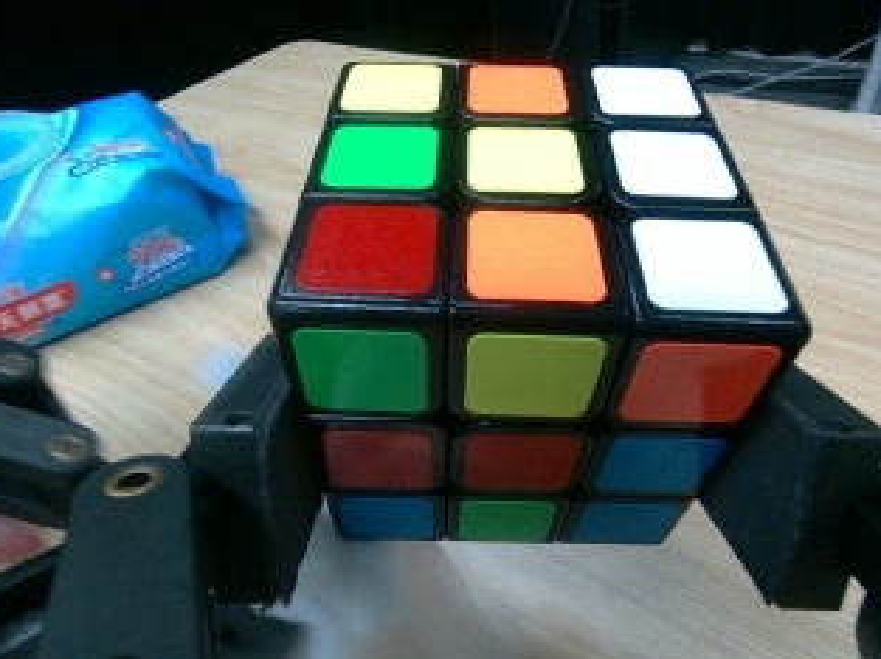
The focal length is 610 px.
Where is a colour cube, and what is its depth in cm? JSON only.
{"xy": [541, 325], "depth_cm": 6.1}
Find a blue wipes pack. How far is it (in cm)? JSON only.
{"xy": [35, 218], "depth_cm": 25.8}
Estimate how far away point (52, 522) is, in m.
0.11
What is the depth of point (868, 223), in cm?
27.6
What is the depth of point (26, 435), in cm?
10.1
